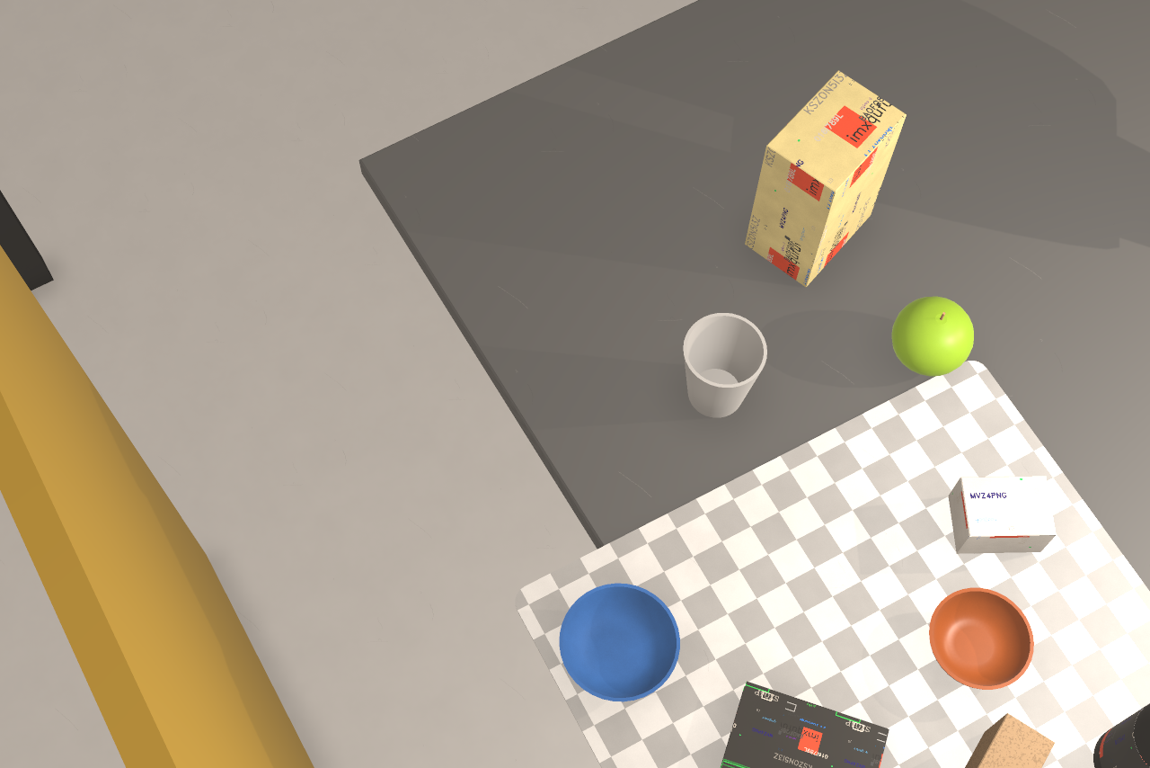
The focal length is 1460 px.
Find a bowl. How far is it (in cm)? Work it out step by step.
Location: (981, 638)
Edge pixels: (930, 638), (1032, 638)
Size in pixels = 1032 − 930 = 102 px
Real size ≈ 8.2 cm
Distance from the camera = focal length × real size / size in pixels = 1460 × 8.2 / 102 = 117.4 cm
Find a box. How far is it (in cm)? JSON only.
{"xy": [822, 177], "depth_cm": 123.1}
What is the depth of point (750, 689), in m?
1.188
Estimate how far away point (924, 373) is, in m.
1.303
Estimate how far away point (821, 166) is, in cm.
123.5
